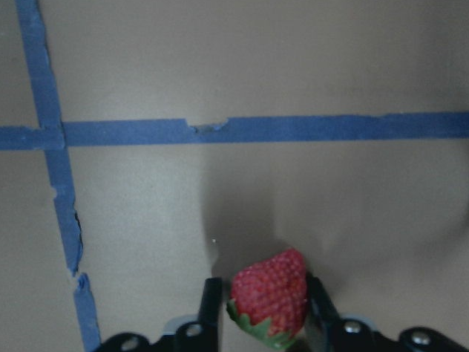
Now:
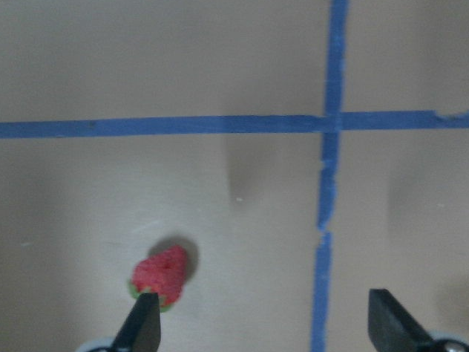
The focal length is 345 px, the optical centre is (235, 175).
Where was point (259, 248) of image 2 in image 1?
[6, 293]
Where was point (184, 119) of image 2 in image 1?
out of view
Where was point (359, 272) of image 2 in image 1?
[131, 319]
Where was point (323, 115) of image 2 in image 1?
[37, 126]
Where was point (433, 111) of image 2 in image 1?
[181, 118]
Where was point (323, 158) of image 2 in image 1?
[52, 183]
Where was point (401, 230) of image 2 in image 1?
[170, 270]
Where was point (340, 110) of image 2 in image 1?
[59, 119]
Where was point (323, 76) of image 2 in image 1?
[25, 72]
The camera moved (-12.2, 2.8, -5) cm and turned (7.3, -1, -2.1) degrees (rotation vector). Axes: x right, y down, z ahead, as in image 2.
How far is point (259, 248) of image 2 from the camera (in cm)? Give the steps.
Match in image 1: (6, 293)
Lens distortion: small
With the camera's turn undone = (6, 293) rotated by (-7.3, 1, 2.1) degrees = (-2, 334)
Parallax in x = -2 − 259 = -261 px
Pixels from centre = -2 − 235 = -237 px
Depth = (focal length × move right − pixels from centre × move ahead) ÷ parallax = (345 × (-12.2) − (-237) × (-5)) ÷ (-261) = (-4209 − 1185) ÷ (-261) = -5394 ÷ (-261) = 20.7 cm
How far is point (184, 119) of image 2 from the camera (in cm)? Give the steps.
Match in image 1: out of view, so can't triangulate
Depth ≈ 19.5 cm
